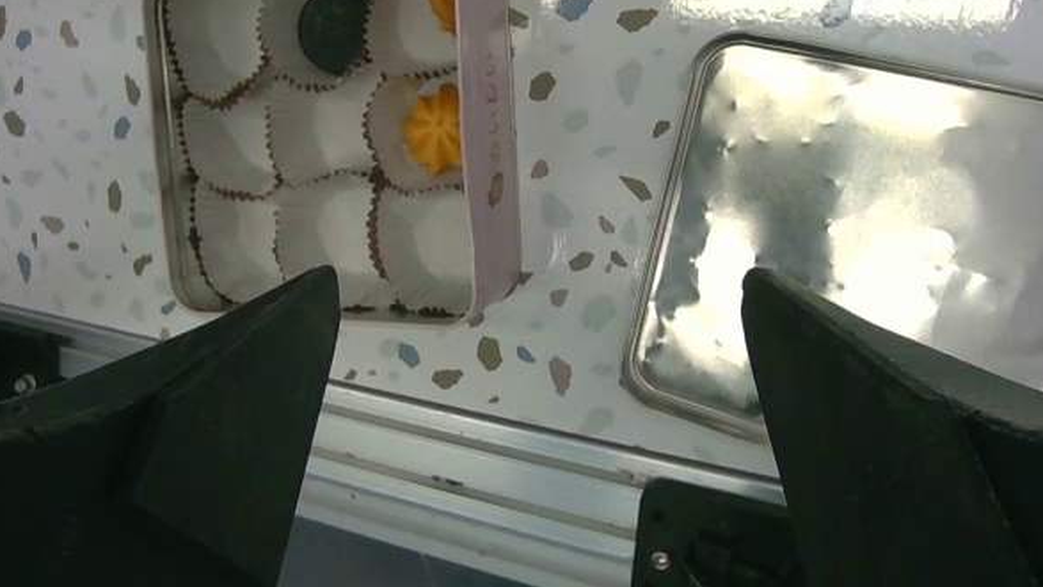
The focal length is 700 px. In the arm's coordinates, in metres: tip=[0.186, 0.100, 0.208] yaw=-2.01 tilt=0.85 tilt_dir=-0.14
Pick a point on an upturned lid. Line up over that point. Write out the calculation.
Upturned lid: pixel (851, 226)
Where the gripper would land: (674, 207)
Offset right in the image ≈ 0.080 m
Offset up in the image ≈ -0.006 m
Image right, in the arm's axes = (cos(yaw), sin(yaw)) = (cos(-2.01), sin(-2.01)) = (-0.425, -0.905)
Image up, in the arm's axes = (-sin(yaw), cos(yaw)) = (0.905, -0.425)
Move = offset right × image right + offset up × image up = 0.080 × (-0.425, -0.905) + (-0.006) × (0.905, -0.425) = (-0.039, -0.070) m
Goal = tip + move = (0.186, 0.100) + (-0.039, -0.070) = (0.147, 0.030) m
Length of the move = √((-0.039)² + (-0.070)²) = 0.080 m
Already lined up (within 0.02 m)? 0.080 ≥ 0.02, so no
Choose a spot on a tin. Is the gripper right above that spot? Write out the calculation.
Tin: pixel (491, 120)
Where the gripper would land: (674, 207)
Offset right in the image ≈ -0.083 m
Offset up in the image ≈ 0.043 m
Image right, in the arm's axes = (cos(yaw), sin(yaw)) = (cos(-2.01), sin(-2.01)) = (-0.425, -0.905)
Image up, in the arm's axes = (-sin(yaw), cos(yaw)) = (0.905, -0.425)
Move = offset right × image right + offset up × image up = -0.083 × (-0.425, -0.905) + 0.043 × (0.905, -0.425) = (0.074, 0.057) m
Goal = tip + move = (0.186, 0.100) + (0.074, 0.057) = (0.260, 0.157) m
Length of the move = √(0.074² + 0.057²) = 0.093 m
Lined up (within 0.02 m)? 0.093 ≥ 0.02, so no
